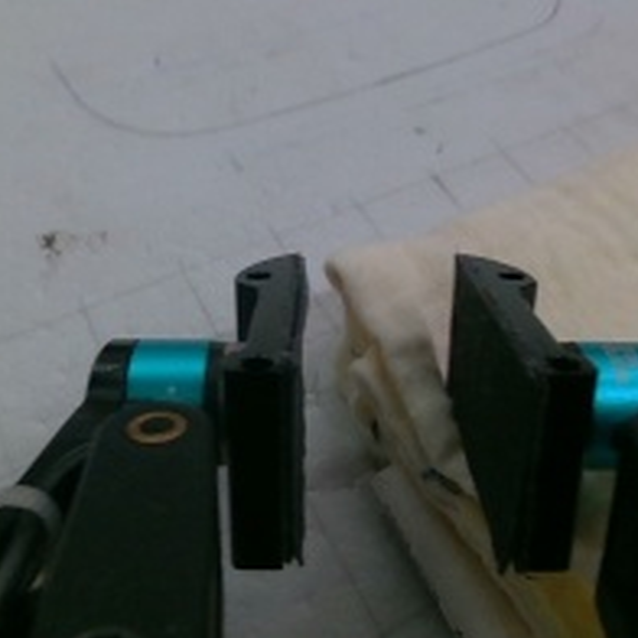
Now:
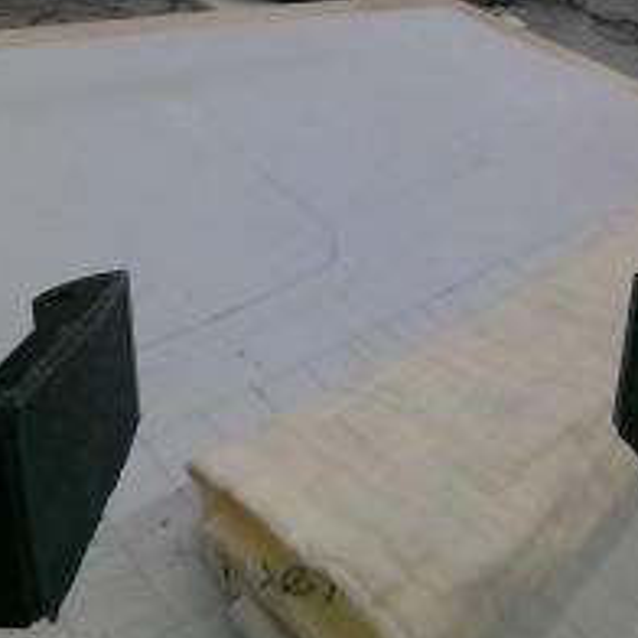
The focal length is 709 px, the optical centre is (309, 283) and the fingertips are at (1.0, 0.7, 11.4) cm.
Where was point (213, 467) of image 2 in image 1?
[362, 279]
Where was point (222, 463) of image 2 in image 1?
[375, 276]
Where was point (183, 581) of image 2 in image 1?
[318, 429]
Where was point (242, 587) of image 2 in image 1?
[396, 458]
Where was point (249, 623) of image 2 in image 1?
[399, 504]
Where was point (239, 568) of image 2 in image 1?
[396, 439]
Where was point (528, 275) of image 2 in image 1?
out of view
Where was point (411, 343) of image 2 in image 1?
out of view
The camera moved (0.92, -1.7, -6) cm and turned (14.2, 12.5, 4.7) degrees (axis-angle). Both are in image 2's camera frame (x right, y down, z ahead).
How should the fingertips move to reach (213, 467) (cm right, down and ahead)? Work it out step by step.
Match in image 1: (362, 279)
Lens distortion: small
Without the rotation = (362, 279) rotated by (-14.2, -12.5, -4.7) degrees = (212, 461)
Shift in y = 461 - 467 = -6 px, too small to triangulate
Estimated depth ≈ 16.0 cm
Right of the camera = (x - centre x) · depth / focal length = (213 - 309) · 16.0 / 709 = -2.2 cm
Down from the camera = (y - centre y) · depth / focal length = (467 - 283) · 16.0 / 709 = 4.2 cm
From the fingertips = (right, down, depth) - fingertips = (-2.2, 4.2, 16.0) - (1.0, 0.7, 11.4) = (-3.2, 3.5, 4.6) cm
Between the fingers? no
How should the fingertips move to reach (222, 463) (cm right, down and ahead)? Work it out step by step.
Match in image 1: (375, 276)
Lens distortion: small
Without the rotation = (375, 276) rotated by (-14.2, -12.5, -4.7) degrees = (225, 457)
Shift in y = 457 - 463 = -6 px, too small to triangulate
Estimated depth ≈ 16.1 cm
Right of the camera = (x - centre x) · depth / focal length = (222 - 309) · 16.1 / 709 = -2.0 cm
Down from the camera = (y - centre y) · depth / focal length = (463 - 283) · 16.1 / 709 = 4.1 cm
From the fingertips = (right, down, depth) - fingertips = (-2.0, 4.1, 16.1) - (1.0, 0.7, 11.4) = (-3.0, 3.4, 4.7) cm
Between the fingers? no
